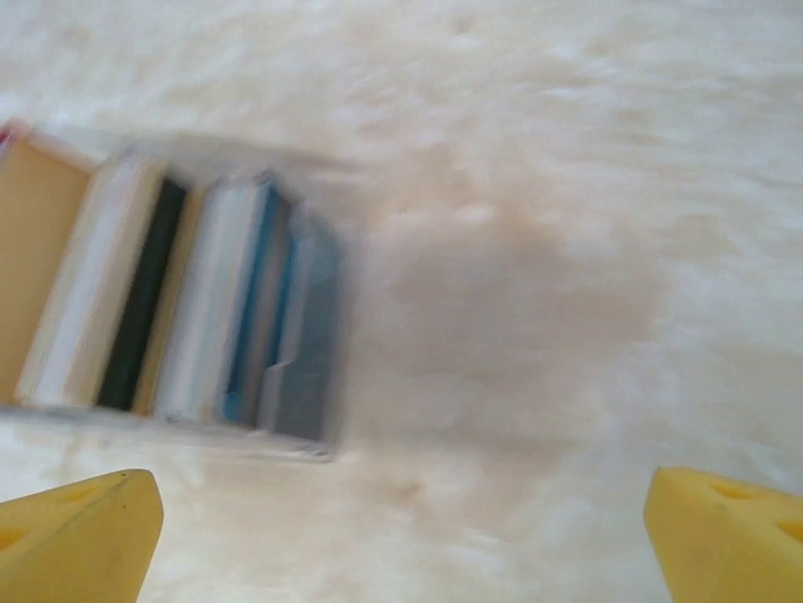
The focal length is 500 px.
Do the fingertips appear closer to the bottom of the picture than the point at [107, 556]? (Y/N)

N.

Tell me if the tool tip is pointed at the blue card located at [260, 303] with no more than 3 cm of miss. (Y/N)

N

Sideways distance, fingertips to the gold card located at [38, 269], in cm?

11.6 cm to the left, approximately.

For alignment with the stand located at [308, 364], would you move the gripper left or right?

My answer: left.

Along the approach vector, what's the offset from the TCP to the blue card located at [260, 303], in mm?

82 mm ahead.

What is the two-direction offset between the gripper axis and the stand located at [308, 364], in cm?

Go 3.5 cm to the left and 2.7 cm down.

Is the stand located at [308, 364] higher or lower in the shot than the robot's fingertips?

The stand located at [308, 364] is higher in the shot.

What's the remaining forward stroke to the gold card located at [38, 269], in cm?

It's 7.7 cm.

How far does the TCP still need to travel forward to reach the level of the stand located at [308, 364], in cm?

About 8.8 cm, forward only.

